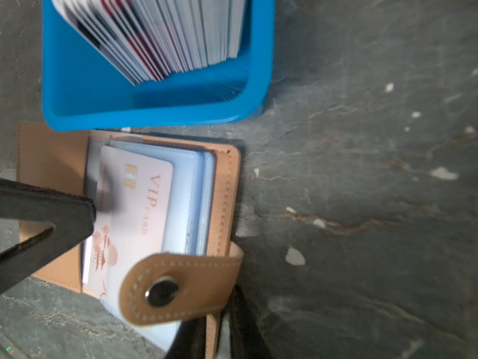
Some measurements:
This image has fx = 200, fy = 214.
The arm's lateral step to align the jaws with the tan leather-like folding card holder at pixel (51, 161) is 4.4 inches left.
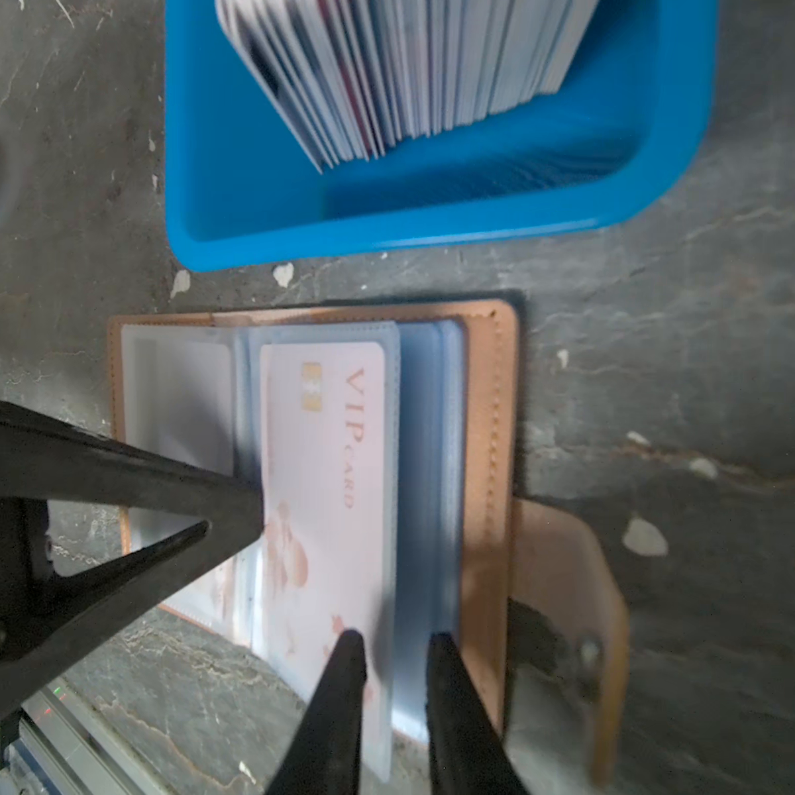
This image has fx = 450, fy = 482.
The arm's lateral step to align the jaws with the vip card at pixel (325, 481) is 0.8 inches left.
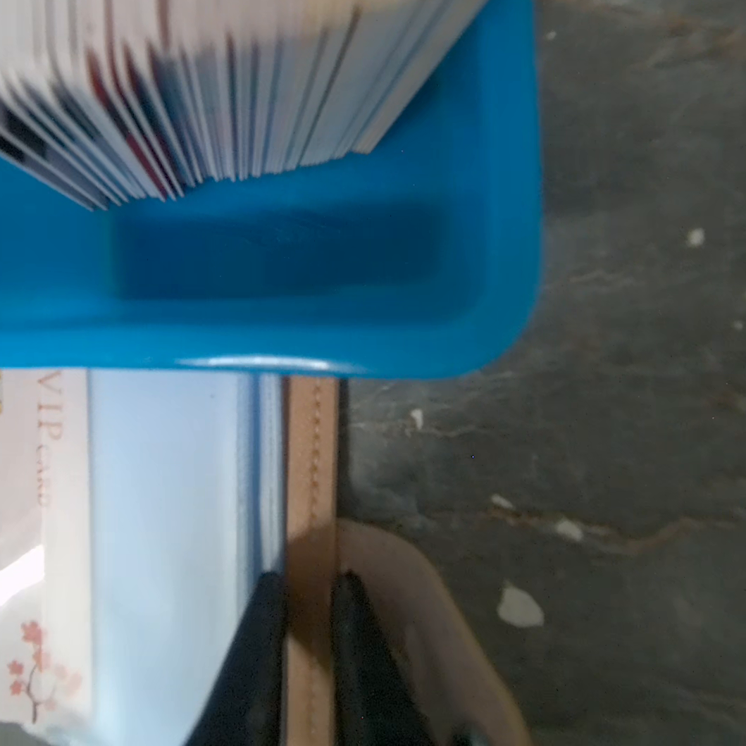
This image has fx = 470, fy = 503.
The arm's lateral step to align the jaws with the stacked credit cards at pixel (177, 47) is 0.6 inches left.
